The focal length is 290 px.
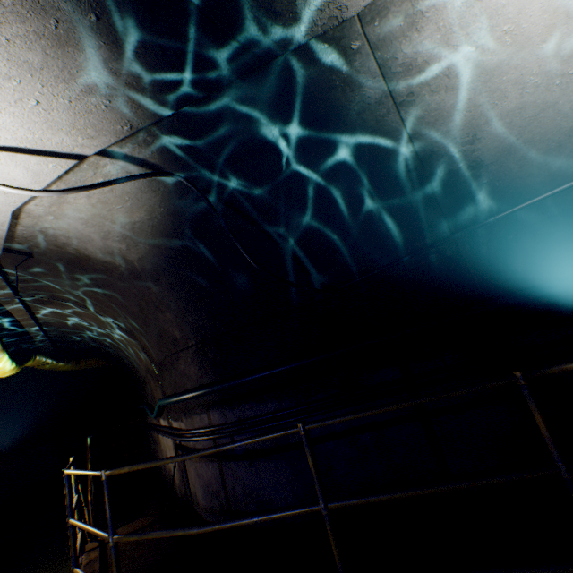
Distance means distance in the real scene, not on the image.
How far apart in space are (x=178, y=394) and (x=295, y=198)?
313 cm

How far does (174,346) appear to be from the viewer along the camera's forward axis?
413 cm

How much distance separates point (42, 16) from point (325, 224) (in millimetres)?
2504

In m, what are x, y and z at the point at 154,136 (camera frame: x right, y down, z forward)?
(-1.15, -1.30, 2.49)

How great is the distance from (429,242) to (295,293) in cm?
156

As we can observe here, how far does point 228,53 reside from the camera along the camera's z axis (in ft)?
6.40

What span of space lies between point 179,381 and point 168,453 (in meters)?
2.56

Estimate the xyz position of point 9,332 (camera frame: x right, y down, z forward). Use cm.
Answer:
(-552, 92, 570)

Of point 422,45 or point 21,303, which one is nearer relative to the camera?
point 422,45

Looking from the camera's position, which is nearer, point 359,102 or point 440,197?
point 359,102

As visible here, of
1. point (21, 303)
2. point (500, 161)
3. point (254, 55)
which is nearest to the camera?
point (254, 55)

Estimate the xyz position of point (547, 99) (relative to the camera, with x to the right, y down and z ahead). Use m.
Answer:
(2.15, -1.54, 2.36)

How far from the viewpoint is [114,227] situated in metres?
3.19

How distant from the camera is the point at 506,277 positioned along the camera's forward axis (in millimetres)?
2846

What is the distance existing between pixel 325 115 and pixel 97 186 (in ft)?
6.72

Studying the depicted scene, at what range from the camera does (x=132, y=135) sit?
2.44 meters

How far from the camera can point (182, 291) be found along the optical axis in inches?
143

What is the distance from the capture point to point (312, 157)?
2.81 metres

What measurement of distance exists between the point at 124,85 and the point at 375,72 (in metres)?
1.93

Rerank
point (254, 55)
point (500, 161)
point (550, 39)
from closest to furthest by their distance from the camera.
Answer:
point (254, 55), point (550, 39), point (500, 161)

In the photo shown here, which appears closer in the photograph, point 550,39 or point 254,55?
point 254,55

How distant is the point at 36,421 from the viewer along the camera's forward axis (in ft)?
34.2

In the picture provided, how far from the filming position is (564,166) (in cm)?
251
